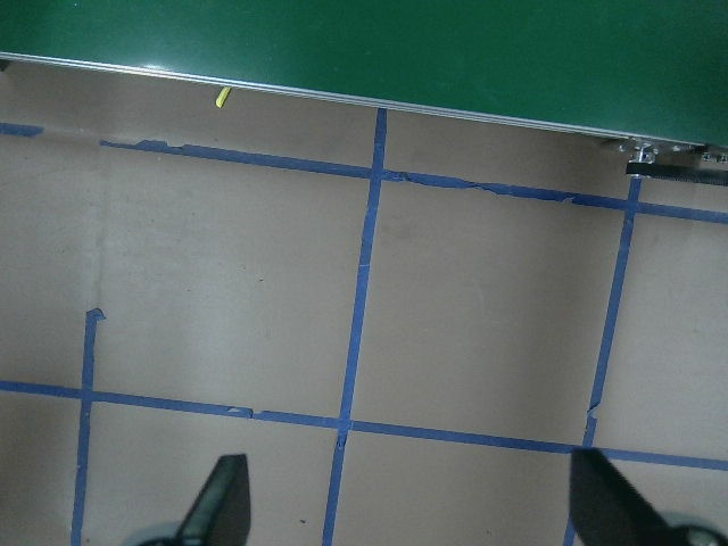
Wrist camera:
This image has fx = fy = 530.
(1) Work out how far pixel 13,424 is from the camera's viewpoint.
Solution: I'd say 50.8 centimetres.
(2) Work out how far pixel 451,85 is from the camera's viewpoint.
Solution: I'd say 40.7 centimetres.
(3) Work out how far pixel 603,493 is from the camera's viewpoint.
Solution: I'd say 12.5 centimetres.
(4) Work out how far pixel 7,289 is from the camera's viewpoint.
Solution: I'd say 49.1 centimetres.
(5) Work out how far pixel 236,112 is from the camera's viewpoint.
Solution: I'd say 47.4 centimetres.
